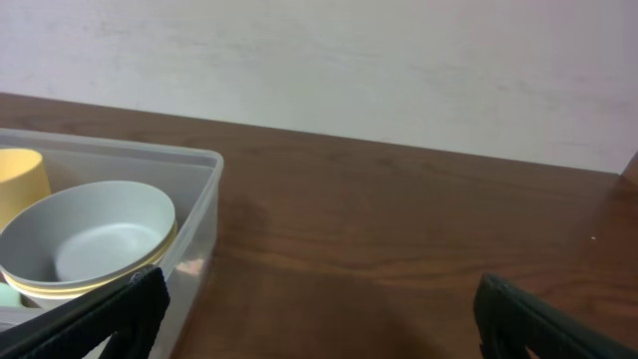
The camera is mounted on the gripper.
Operator: The yellow cup near (25, 188): left or right of the hand?
Robot: Left, no doubt.
Operator: Along the tool's pointing axis, how far past the tip is the yellow cup near (25, 188)?
Robot: 0.161m ahead.
Operator: Along the approach vector, what's the offset from the TCP to the grey bowl near (94, 229)?
Robot: 0.182m ahead.
Operator: If I wanted my jaws lined up with the grey bowl near (94, 229), how far would I slide sideways?
Robot: Should be 0.210m left.
